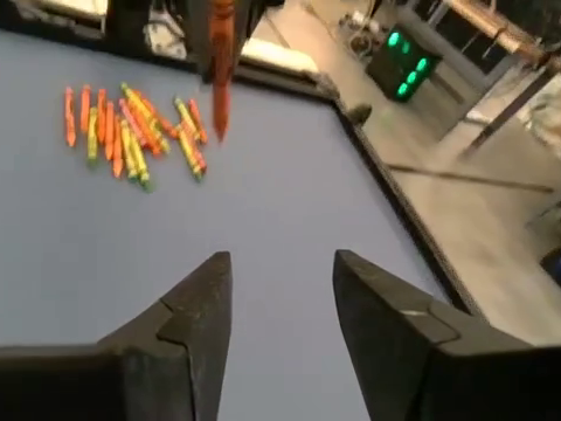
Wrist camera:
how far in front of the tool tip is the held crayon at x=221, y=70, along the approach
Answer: About 7.9 centimeters
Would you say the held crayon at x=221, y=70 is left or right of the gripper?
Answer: Left
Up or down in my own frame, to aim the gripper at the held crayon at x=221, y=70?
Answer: Up
